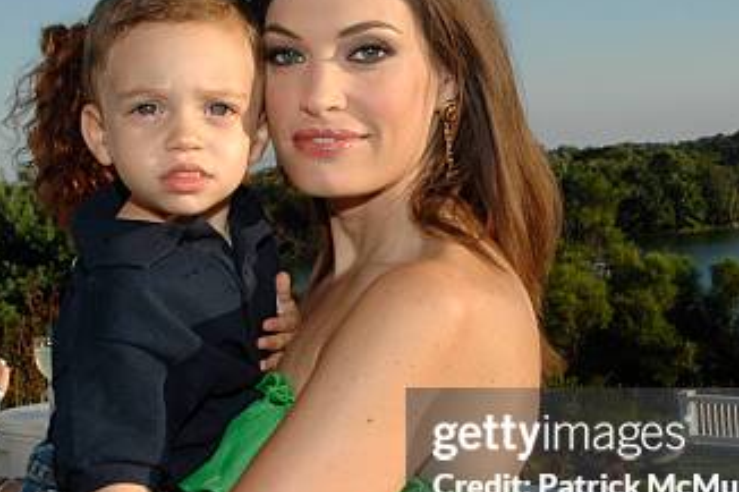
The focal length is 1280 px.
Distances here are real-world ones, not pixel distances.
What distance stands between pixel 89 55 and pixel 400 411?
0.55m

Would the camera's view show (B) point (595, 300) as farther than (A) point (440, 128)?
Yes

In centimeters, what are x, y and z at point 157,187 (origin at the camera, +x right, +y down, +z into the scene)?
(-22, -6, 135)

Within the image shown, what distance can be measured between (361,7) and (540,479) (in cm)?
136

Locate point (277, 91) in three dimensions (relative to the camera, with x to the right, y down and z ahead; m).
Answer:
(-0.10, -0.17, 1.38)

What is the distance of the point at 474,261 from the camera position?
1.29 metres

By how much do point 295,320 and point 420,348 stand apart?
0.28 meters

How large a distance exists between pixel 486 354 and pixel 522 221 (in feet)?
0.70

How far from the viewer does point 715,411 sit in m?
25.3

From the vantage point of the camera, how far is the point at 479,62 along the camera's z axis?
138cm

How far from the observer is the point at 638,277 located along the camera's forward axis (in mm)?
39431

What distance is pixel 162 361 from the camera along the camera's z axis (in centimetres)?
125

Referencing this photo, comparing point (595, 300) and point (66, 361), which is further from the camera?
point (595, 300)

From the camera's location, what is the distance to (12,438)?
3.48 meters

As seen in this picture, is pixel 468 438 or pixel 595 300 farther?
pixel 595 300

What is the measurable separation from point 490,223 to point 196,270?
1.05 feet

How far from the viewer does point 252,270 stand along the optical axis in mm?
1410

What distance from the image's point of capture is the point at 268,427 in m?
1.29

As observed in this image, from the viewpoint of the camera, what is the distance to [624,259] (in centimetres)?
3949

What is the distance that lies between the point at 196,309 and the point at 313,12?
33 cm

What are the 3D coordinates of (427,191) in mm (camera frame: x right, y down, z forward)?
(63, -60, 1420)
